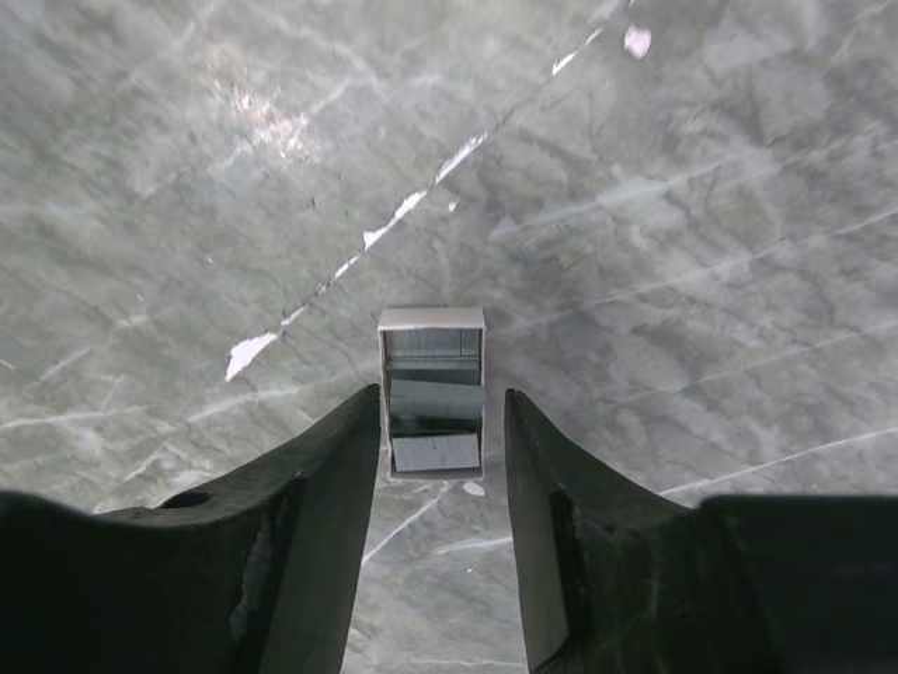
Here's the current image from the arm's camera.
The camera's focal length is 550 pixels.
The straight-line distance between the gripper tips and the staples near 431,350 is 1.6 cm.
